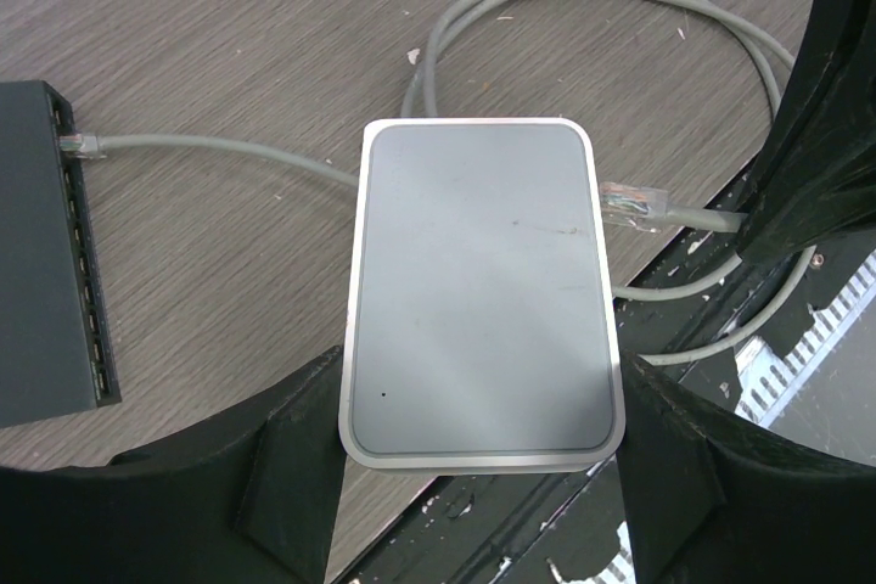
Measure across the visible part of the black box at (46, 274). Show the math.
Physical span ≈ 15.6 cm
Endpoints: (46, 84), (46, 417)
Span in pixels = 417 − 84 = 333 px
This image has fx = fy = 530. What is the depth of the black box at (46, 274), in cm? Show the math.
Depth = focal length × physical span ÷ span in pixels = 530 × 15.6 ÷ 333 = 24.8 cm
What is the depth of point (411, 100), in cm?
28.9
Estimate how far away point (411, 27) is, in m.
0.313
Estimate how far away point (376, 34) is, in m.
0.308
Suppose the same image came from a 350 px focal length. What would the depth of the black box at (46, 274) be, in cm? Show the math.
Depth = focal length × physical span ÷ span in pixels = 350 × 15.6 ÷ 333 = 16.4 cm
